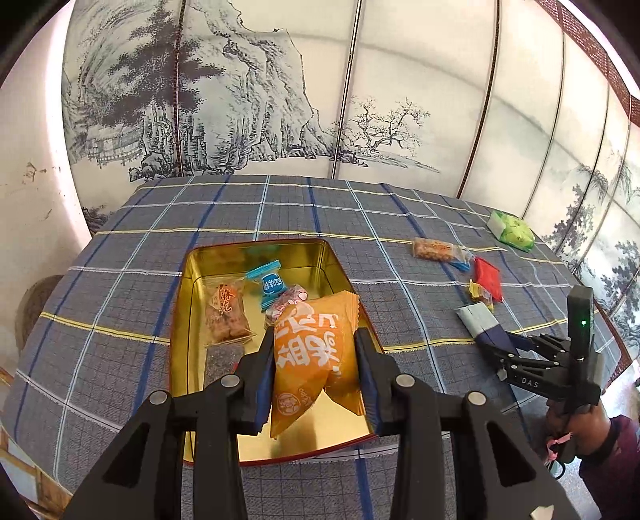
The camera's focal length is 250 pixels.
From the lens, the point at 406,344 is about 0.263m away.
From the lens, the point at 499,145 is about 0.664m away.
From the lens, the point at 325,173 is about 0.748m away.
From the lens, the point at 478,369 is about 0.239m away.
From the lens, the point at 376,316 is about 0.291m away.
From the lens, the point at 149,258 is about 0.315m away.
